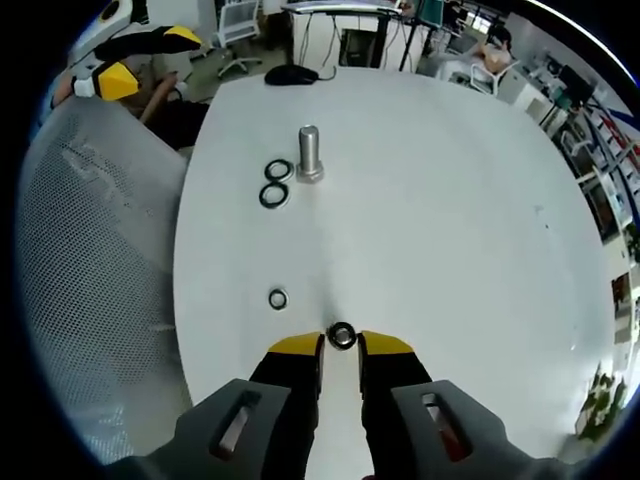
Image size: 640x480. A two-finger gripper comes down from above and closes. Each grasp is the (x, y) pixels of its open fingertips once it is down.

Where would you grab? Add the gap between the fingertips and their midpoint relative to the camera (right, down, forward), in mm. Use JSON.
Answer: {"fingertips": [[281, 153], [335, 153]], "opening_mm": 57, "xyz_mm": [-26, -91, 208]}

